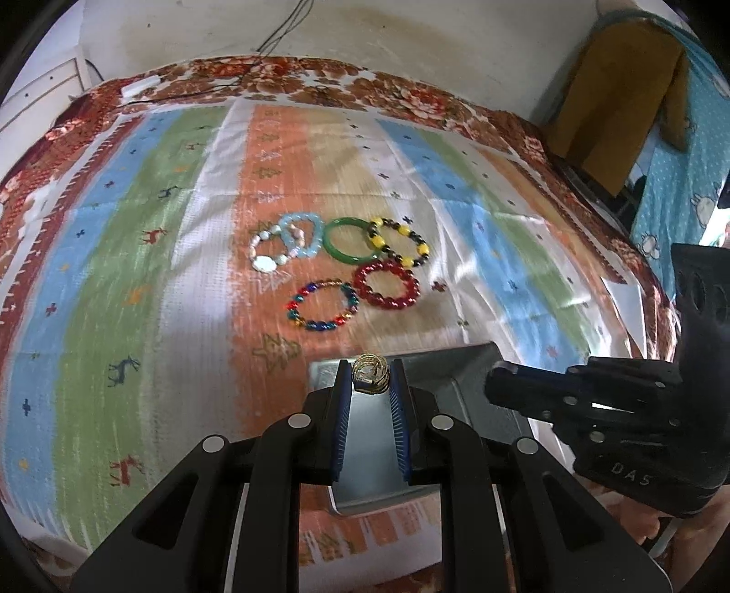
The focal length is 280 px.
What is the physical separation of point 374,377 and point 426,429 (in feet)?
0.148

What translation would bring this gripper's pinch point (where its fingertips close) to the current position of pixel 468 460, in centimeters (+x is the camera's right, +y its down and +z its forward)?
(2.5, 0.6, -7.0)

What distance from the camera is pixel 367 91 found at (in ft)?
2.386

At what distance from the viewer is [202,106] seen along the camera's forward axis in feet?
1.531

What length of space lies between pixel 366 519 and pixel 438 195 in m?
0.463

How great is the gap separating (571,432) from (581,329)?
0.374 metres

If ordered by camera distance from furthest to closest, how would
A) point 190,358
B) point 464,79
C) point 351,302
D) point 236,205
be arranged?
point 464,79 > point 236,205 > point 351,302 > point 190,358

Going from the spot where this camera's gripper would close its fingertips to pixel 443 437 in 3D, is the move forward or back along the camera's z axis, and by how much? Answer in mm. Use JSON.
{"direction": "back", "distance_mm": 61}

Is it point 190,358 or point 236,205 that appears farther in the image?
point 236,205

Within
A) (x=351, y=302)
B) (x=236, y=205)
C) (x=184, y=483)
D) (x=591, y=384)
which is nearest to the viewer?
(x=184, y=483)

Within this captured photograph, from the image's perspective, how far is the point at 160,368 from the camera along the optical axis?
171 millimetres

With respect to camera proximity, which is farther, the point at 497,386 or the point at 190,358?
the point at 190,358

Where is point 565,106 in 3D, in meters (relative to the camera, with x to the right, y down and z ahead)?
(0.806, -0.800, 0.727)

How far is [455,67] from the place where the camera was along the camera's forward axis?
2.609 feet

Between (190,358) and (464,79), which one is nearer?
(190,358)

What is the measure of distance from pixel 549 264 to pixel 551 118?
1.219 m

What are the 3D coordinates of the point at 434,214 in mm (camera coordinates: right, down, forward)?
(97, -132, 406)

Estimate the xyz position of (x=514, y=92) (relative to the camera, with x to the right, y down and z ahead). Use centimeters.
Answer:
(66.6, -95.9, 89.4)

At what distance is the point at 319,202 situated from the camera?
35.0 cm

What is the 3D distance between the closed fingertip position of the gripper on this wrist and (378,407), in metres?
0.096

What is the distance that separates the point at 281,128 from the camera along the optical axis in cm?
46.0

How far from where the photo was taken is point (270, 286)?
0.253 meters

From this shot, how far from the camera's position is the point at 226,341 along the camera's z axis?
206 mm

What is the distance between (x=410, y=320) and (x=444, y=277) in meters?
0.088

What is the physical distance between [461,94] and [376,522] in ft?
4.370

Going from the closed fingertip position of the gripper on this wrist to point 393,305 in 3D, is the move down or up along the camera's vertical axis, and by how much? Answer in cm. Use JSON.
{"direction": "up", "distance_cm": 3.1}

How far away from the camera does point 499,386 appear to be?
0.130 m
